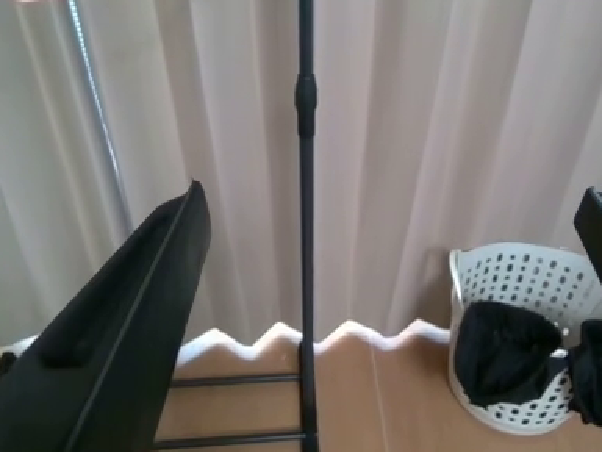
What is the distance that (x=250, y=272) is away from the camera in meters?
1.251

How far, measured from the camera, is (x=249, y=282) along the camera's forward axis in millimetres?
1261

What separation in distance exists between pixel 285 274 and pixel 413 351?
42.8 centimetres

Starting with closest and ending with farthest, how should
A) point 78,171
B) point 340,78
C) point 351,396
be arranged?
1. point 340,78
2. point 78,171
3. point 351,396

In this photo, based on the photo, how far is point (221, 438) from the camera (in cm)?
118.6

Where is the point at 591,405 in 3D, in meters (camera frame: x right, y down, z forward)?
(0.579, 0.359, 0.945)

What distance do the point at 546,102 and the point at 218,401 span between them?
1019 mm

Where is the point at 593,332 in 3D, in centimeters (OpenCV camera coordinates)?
(59.2, 21.6, 96.4)

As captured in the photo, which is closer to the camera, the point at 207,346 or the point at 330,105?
the point at 330,105

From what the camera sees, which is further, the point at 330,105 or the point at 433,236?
the point at 433,236

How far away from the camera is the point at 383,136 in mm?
1055

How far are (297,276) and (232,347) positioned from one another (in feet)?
0.989

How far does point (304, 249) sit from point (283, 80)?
32.2cm

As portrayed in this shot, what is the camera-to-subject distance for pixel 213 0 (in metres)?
0.862

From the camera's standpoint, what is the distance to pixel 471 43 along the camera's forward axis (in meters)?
0.905

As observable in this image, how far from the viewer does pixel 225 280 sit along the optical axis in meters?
1.247

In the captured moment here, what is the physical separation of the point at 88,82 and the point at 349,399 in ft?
3.001

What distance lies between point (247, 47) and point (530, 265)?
0.879 meters

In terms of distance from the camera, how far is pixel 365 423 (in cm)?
121.8

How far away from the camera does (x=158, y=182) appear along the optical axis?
108.2 cm

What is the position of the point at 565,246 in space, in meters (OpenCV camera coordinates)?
(0.670, 0.051, 1.220)

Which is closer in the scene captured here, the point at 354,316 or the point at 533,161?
the point at 533,161

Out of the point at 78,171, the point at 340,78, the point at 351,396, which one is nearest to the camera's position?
the point at 340,78
